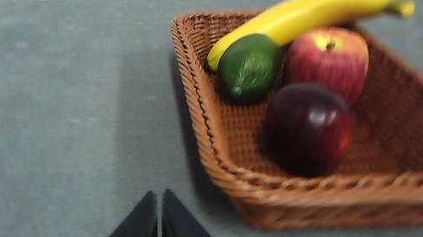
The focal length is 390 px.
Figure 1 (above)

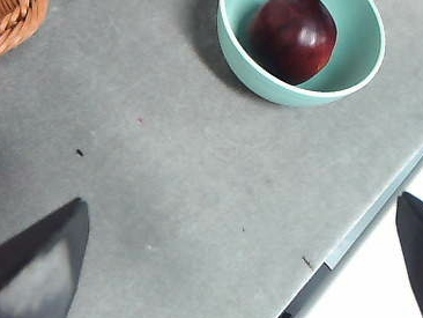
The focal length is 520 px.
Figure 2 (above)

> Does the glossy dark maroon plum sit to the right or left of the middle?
right
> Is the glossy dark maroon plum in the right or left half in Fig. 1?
right
